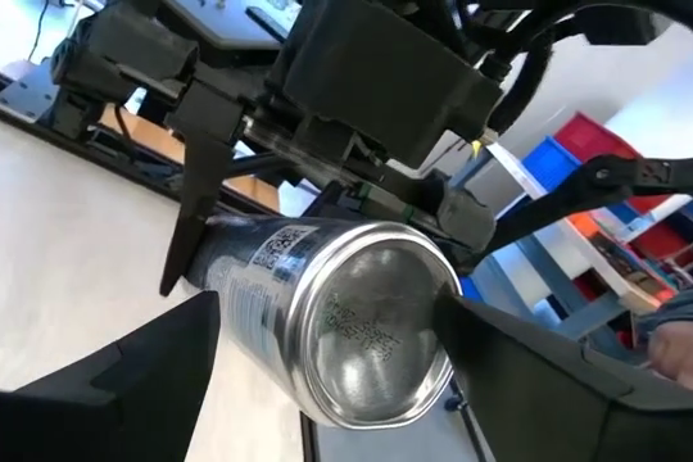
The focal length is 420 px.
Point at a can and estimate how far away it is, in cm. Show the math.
Location: (325, 282)
Opposite edges: (315, 420), (327, 219)
Size in pixels = sqrt((327 - 315)^2 + (420 - 219)^2) = 201 px
Real size: about 5.0 cm
Distance = focal length * real size / size in pixels = 420 * 5.0 / 201 = 10.4 cm
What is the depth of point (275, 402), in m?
0.464
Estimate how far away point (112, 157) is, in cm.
56.4
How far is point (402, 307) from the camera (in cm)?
11.2
